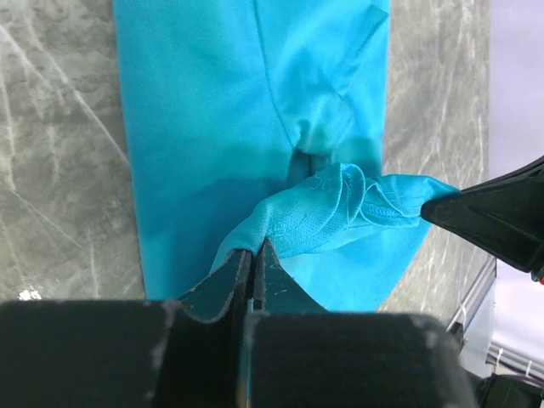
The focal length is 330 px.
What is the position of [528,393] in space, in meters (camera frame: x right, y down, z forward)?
(0.347, 0.252, 0.445)

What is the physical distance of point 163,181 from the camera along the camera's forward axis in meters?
0.178

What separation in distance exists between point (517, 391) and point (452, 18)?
49.4cm

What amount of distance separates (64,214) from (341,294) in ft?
0.675

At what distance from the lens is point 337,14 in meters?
0.239

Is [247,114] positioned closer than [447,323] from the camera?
Yes

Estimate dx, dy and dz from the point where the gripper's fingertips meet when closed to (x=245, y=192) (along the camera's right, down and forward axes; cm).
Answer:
(-1.0, -2.6, 6.0)

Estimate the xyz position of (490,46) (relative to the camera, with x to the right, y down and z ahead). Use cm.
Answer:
(31.3, -22.8, 46.9)

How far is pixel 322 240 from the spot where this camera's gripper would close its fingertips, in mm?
46

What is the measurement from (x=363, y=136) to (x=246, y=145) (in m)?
0.127

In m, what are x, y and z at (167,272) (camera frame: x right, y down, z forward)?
(-0.059, 0.038, 0.189)

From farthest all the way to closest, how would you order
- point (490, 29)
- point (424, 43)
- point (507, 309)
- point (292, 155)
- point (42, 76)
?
point (507, 309)
point (490, 29)
point (424, 43)
point (292, 155)
point (42, 76)

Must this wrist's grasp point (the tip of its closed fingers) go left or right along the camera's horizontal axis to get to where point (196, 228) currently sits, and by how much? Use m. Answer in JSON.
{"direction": "left", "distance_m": 0.037}

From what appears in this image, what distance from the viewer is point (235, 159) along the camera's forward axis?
0.658 feet

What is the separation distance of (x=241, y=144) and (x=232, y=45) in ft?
0.180

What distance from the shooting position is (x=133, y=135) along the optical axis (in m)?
0.167

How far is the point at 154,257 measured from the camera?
0.184m

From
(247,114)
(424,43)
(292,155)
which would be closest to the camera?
(247,114)

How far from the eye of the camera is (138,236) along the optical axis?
180mm

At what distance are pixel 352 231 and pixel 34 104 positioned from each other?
0.181m

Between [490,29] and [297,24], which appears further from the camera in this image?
[490,29]

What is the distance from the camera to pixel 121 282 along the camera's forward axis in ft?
0.588

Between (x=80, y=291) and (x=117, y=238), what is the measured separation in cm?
3.2

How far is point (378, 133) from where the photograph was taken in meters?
0.297

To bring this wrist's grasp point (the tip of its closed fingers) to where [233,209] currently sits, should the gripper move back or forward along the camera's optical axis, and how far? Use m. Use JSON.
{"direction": "forward", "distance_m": 0.057}

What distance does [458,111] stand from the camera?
43.4 centimetres

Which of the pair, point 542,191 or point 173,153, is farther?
point 542,191
